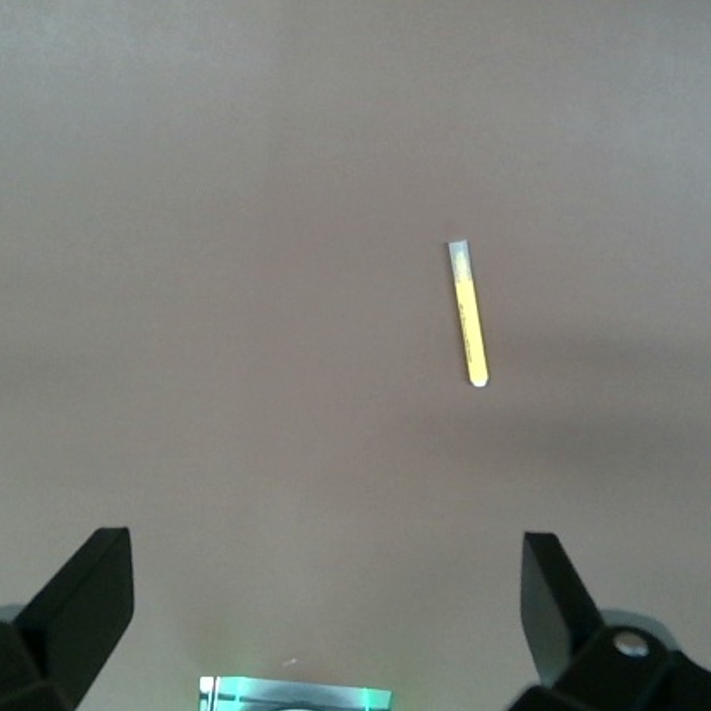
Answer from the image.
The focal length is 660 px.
L/R of the yellow pen at (470, 311) w.r.t. gripper ... Right.
the yellow pen at (470, 311) up/down from approach axis (gripper frame) ... Up by 0.6 cm.
forward fingertip travel left to the yellow pen at (470, 311) ... 42.3 cm.
